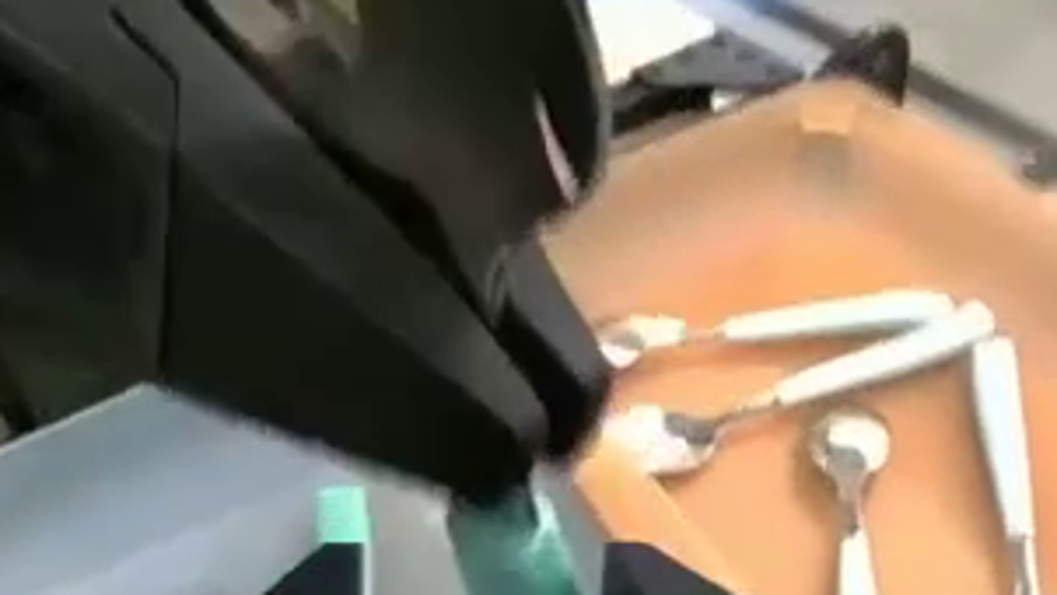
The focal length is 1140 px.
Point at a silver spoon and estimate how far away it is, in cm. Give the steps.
Location: (666, 435)
Opposite edges: (626, 450), (977, 341)
Size in the image = √((977 - 626)² + (450 - 341)²) = 368 px
True size ≈ 14.3 cm
Depth = focal length × true size / size in the image = 1140 × 14.3 / 368 = 44.3 cm
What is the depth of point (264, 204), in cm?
9.2
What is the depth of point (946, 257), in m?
0.447
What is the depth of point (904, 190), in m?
0.457
